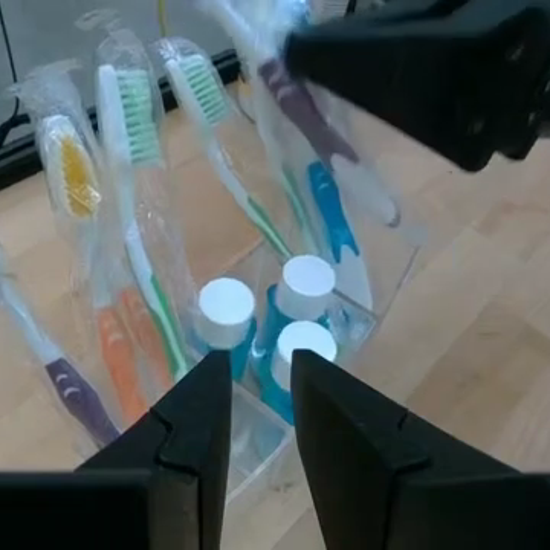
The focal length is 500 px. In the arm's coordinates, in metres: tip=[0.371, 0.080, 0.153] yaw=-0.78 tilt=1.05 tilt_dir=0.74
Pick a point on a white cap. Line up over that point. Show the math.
White cap: pixel (226, 300)
Where the gripper would land: (201, 538)
Offset right in the image ≈ 0.001 m
Offset up in the image ≈ 0.067 m
Image right, in the arm's axes = (cos(yaw), sin(yaw)) = (cos(-0.78), sin(-0.78)) = (0.711, -0.703)
Image up, in the arm's axes = (-sin(yaw), cos(yaw)) = (0.703, 0.711)
Move = offset right × image right + offset up × image up = 0.001 × (0.711, -0.703) + 0.067 × (0.703, 0.711) = (0.048, 0.047) m
Goal = tip + move = (0.371, 0.080) + (0.048, 0.047) = (0.419, 0.127) m
Length of the move = √(0.048² + 0.047²) = 0.067 m
Lined up before the move (within 0.02 m)? 0.067 ≥ 0.02, so no
